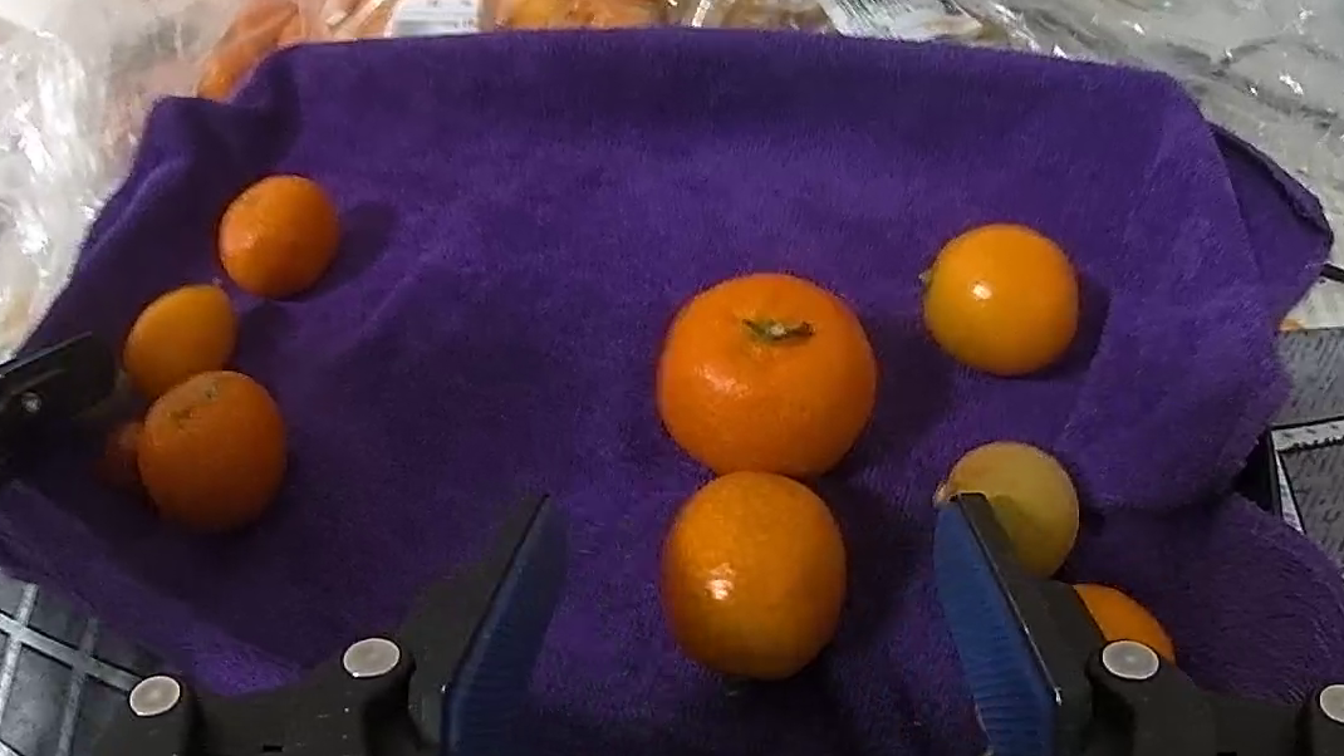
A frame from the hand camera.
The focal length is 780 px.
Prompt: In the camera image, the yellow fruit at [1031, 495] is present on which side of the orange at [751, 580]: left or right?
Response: right

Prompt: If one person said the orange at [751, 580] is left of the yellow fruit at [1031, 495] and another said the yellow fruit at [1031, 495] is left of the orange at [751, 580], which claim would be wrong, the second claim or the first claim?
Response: the second claim

